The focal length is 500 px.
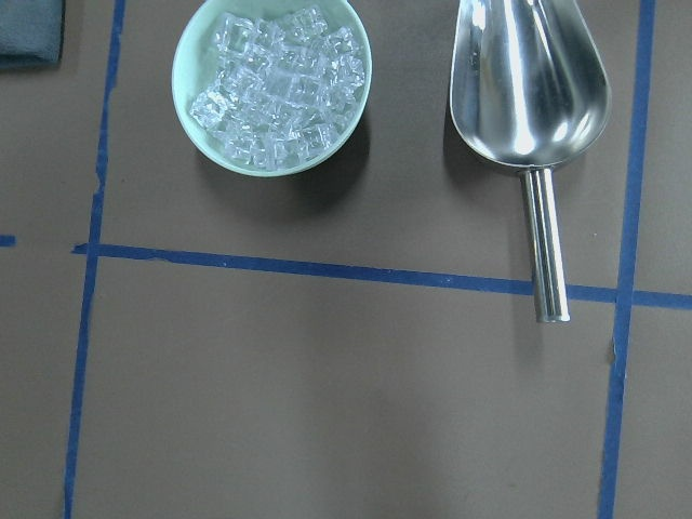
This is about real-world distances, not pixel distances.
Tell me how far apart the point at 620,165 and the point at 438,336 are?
17.3 cm

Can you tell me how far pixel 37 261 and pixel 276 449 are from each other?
9.84 inches

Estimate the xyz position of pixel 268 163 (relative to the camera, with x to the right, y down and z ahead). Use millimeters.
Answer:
(-53, -63, 337)

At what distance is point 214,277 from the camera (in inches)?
15.28

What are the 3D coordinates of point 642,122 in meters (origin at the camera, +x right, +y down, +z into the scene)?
(0.203, -0.093, 0.343)

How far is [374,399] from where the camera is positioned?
36.6cm

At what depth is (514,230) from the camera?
0.354 meters

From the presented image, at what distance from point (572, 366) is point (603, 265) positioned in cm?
7.3

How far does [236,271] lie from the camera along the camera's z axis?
38.6cm

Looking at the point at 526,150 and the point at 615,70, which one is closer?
the point at 526,150

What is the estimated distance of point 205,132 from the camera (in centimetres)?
34.3

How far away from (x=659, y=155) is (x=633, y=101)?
4.1cm

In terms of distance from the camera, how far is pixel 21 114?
419mm

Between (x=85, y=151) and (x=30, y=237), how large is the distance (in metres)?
0.085

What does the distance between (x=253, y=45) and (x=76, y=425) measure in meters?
0.326

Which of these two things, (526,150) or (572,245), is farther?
(572,245)

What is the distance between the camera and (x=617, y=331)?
0.342 metres

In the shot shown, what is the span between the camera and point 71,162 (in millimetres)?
410

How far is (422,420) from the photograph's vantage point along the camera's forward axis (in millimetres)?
360

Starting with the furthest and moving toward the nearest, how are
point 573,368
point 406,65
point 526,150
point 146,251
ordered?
point 146,251
point 406,65
point 573,368
point 526,150

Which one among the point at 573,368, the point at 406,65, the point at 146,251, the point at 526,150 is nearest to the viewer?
the point at 526,150

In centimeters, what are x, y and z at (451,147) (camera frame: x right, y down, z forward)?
(7.5, -8.0, 36.3)

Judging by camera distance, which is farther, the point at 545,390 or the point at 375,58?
the point at 375,58
